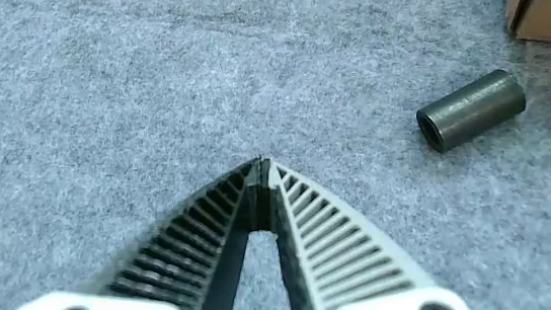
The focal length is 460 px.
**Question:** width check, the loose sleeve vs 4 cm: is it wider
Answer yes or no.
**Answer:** No.

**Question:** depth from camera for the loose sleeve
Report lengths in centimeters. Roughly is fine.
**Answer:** 16 cm.

